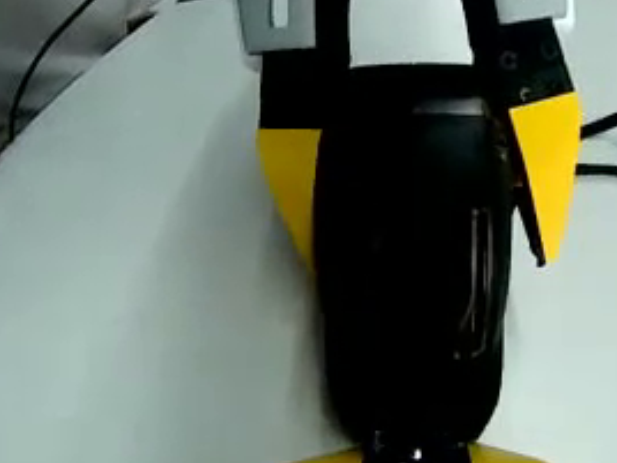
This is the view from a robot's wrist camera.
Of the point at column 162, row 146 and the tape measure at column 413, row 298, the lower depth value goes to the tape measure at column 413, row 298.
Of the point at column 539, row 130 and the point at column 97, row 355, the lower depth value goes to the point at column 539, row 130.
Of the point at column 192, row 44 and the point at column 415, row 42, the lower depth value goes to the point at column 415, row 42.
